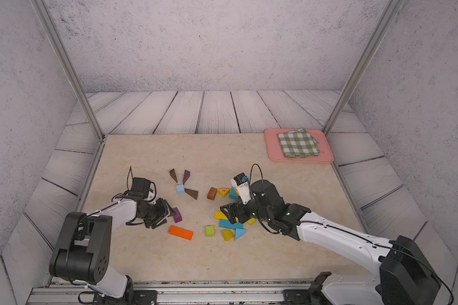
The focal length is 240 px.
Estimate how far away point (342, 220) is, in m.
0.929
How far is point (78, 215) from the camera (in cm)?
49.5
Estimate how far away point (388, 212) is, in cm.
86.2
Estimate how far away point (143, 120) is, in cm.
120.4
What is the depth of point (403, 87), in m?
0.787
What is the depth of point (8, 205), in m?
0.669
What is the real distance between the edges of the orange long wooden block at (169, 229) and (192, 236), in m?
0.102
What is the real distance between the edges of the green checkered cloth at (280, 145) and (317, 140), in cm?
19.1
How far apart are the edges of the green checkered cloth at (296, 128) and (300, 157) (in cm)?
17.5
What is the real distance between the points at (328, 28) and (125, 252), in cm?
111.1
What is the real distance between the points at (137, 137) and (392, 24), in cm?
114.3
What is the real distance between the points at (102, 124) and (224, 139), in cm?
63.6
